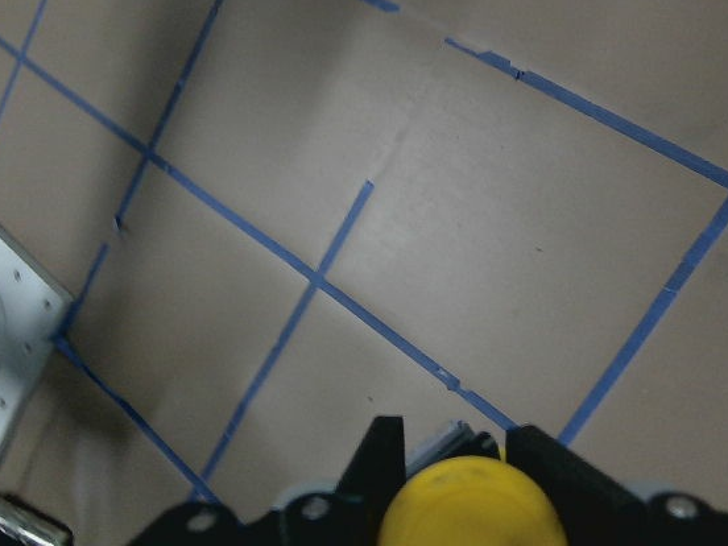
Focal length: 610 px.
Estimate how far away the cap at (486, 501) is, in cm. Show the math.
Real size ≈ 3.4 cm
Endpoints: (392, 501), (550, 501)
Size in the image = 550 - 392 = 158 px
Depth = focal length × real size / size in the image = 610 × 3.4 / 158 = 13.1 cm
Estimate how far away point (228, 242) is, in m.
0.594
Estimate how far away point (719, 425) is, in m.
0.420
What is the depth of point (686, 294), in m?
0.429
